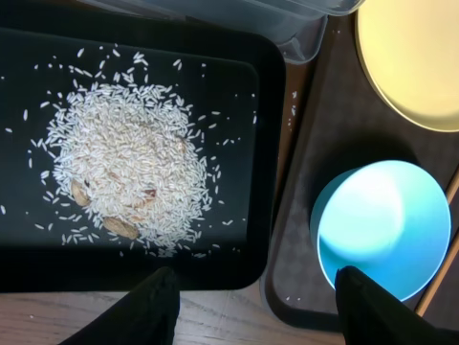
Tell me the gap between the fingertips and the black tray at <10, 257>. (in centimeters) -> approx 23.3 cm
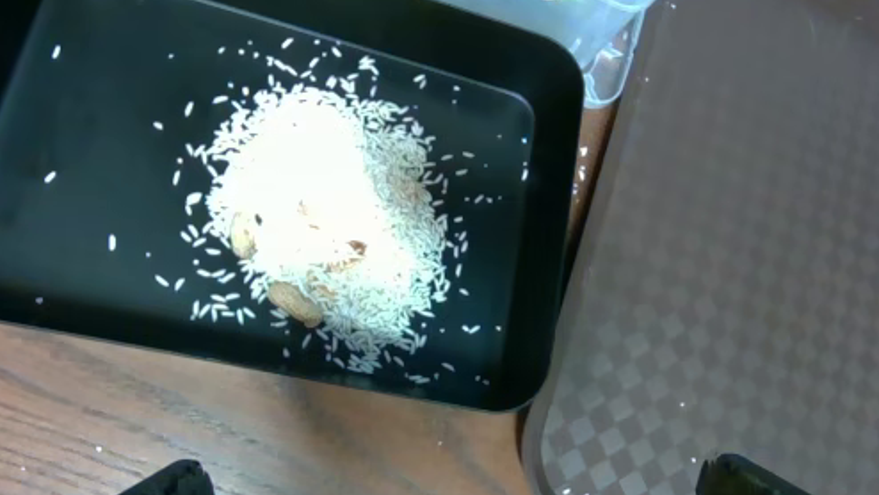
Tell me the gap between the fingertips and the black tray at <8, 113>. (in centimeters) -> approx 27.8 cm
